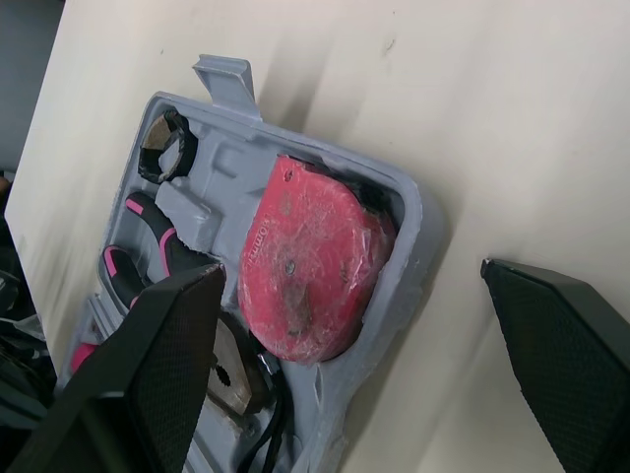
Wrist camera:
- which one is more distant the pink tape measure at pixel (310, 260) or pixel (285, 382)
= pixel (285, 382)
- which one is more distant pixel (240, 84) or pixel (440, 288)
= pixel (240, 84)
- Taking 200 millimeters as the threshold, is pixel (542, 144) beyond it from the camera?
= No.
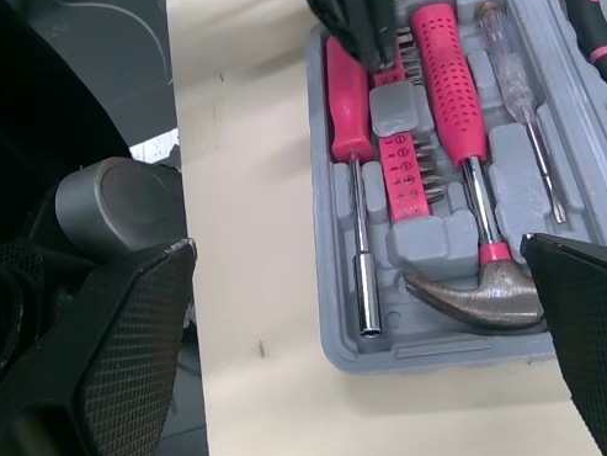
- which one is more distant pixel (498, 284) or the pink bit holder at pixel (405, 173)
= pink bit holder at pixel (405, 173)
- which one is more distant pixel (507, 195) or pixel (491, 59)
= pixel (491, 59)
- Taking 160 millimeters as the threshold, is the pink-handled screwdriver at pixel (347, 107) beyond it from the camera?
= Yes.
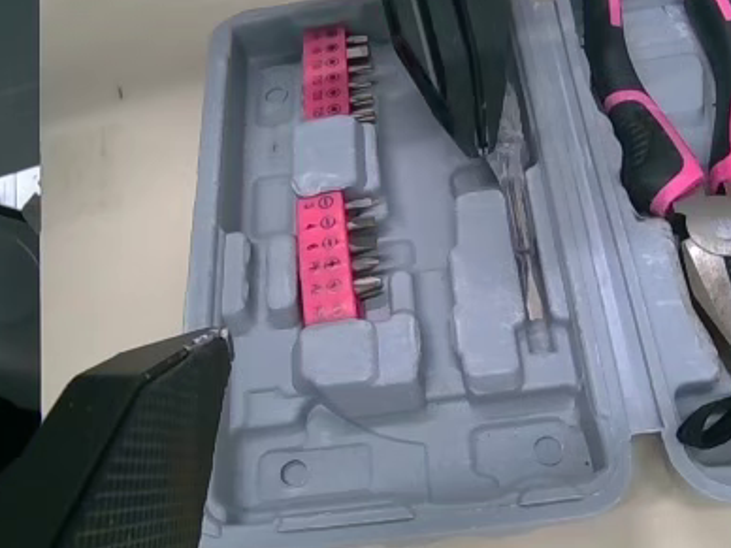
- which one is more distant pixel (104, 117) or pixel (577, 112)
= pixel (104, 117)
- which one is more distant pixel (304, 125) or pixel (462, 85)
= pixel (304, 125)
- Taking 600 millimeters as the threshold, is pixel (151, 104) beyond it from the camera?
= No.
